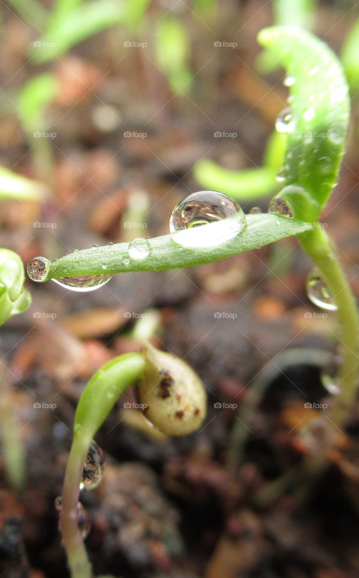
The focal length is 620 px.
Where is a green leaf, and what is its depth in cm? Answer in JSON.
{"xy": [174, 250], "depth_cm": 2.4}
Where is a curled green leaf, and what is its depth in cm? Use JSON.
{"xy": [312, 111], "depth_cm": 2.7}
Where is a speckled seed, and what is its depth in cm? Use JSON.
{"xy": [171, 393], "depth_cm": 2.8}
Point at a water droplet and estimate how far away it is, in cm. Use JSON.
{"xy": [207, 216], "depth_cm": 2.8}
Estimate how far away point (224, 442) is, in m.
0.040
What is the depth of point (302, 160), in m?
0.027
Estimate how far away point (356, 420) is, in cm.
3.8
